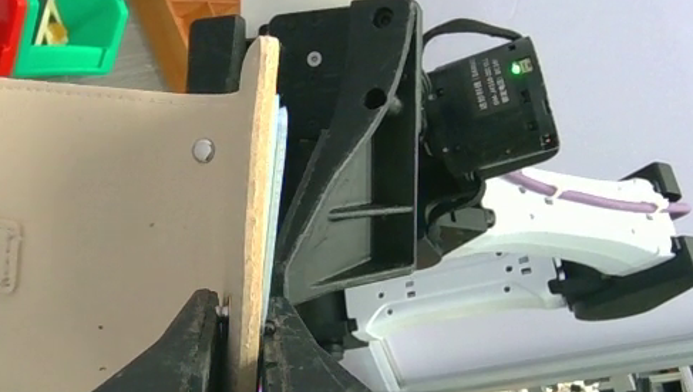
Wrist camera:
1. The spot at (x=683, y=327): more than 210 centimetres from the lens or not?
No
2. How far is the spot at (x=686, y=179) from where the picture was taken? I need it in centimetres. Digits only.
80.8
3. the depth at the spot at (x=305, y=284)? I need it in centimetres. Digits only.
18.5
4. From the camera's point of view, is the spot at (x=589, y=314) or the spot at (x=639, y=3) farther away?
spot at (x=639, y=3)
